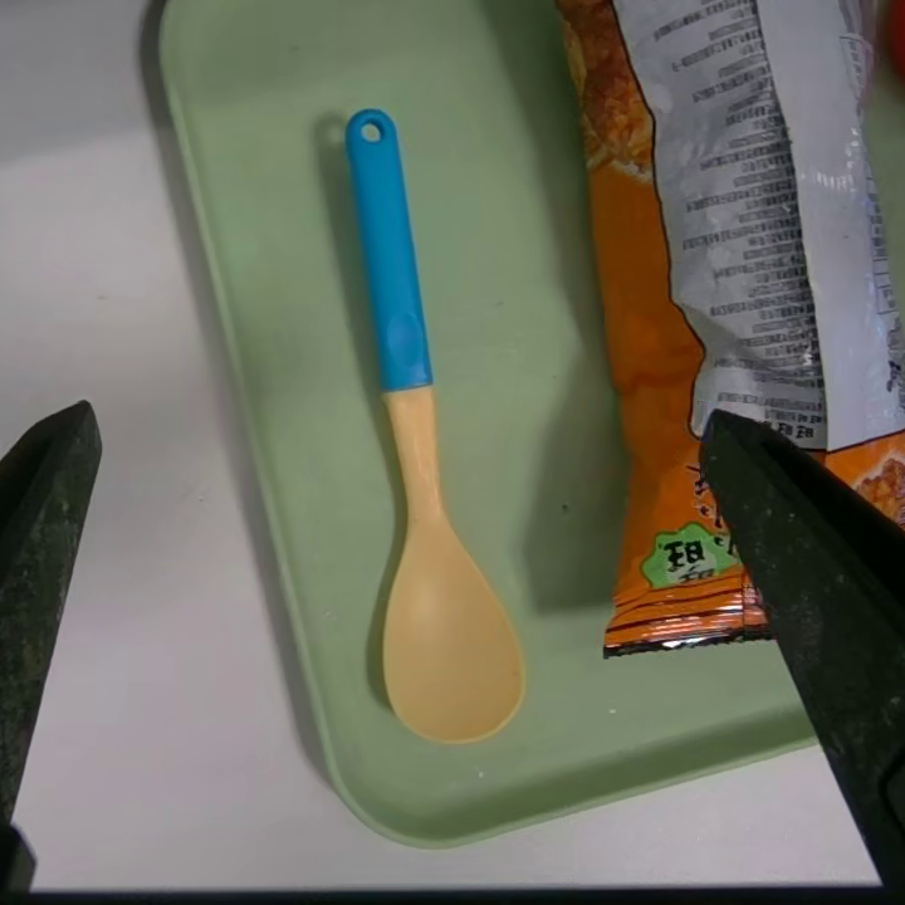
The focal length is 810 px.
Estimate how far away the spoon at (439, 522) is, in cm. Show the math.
Physical size ≈ 15.5 cm
Endpoints: (407, 202), (461, 742)
Apparent size = √((461 − 407)² + (742 − 202)²) = 543 px
Depth = focal length × physical size / apparent size = 810 × 15.5 / 543 = 23.1 cm
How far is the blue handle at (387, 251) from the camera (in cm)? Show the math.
Physical size ≈ 7.8 cm
Endpoints: (367, 109), (408, 388)
Apparent size = √((408 − 367)² + (388 − 109)²) = 282 px
Depth = focal length × physical size / apparent size = 810 × 7.8 / 282 = 22.4 cm
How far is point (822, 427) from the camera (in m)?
0.19
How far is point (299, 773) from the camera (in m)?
0.25
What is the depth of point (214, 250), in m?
0.24
